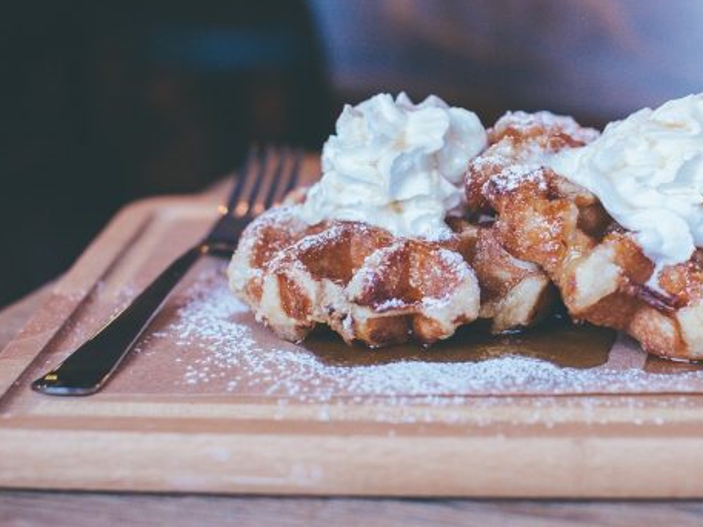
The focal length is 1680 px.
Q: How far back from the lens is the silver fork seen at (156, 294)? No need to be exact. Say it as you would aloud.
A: Four hundred ninety-four millimetres.
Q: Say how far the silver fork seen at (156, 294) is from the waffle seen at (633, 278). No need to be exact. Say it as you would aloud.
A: One hundred forty-three millimetres.
